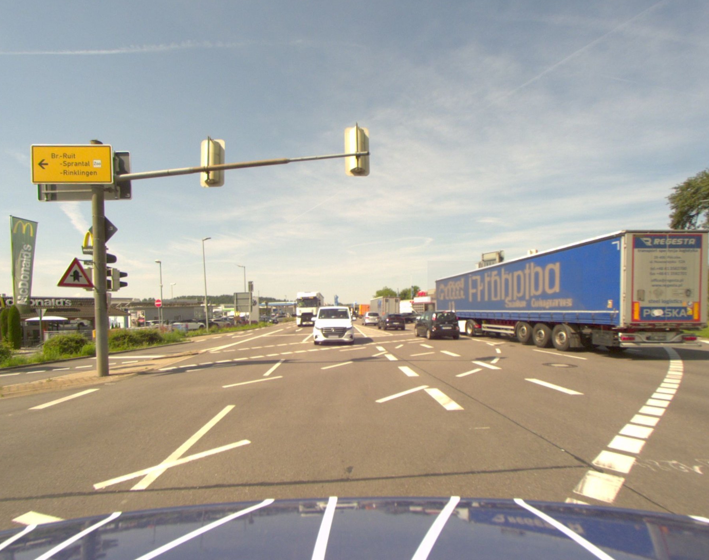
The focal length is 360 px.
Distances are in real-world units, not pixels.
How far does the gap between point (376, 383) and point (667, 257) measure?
350 inches

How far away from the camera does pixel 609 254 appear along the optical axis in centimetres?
1198

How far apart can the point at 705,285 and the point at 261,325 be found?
122 feet

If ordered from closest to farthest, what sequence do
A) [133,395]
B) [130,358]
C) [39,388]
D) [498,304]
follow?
[133,395] < [39,388] < [130,358] < [498,304]

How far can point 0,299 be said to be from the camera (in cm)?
2802

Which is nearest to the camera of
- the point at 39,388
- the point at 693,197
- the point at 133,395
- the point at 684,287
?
the point at 133,395

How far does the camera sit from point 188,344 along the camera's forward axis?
20.8m

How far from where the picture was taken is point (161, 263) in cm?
3758

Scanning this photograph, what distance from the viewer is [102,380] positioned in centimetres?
882

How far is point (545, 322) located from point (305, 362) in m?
9.86

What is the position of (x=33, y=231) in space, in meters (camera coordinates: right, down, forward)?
(-22.76, -3.38, 24.73)

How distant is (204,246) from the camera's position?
33027 millimetres

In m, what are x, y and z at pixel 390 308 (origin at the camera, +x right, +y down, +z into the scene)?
(4.98, 4.24, 51.64)

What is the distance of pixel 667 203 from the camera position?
44640 millimetres

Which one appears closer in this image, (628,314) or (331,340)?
(628,314)

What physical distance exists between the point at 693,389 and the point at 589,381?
5.91 feet

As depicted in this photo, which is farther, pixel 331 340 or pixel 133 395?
pixel 331 340

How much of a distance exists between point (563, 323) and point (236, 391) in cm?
1210

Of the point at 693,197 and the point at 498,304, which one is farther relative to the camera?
the point at 693,197

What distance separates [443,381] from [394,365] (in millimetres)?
2726

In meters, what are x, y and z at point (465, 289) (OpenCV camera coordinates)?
(6.89, 0.71, 23.23)

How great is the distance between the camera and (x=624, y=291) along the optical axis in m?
11.3

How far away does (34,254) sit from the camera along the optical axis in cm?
2444
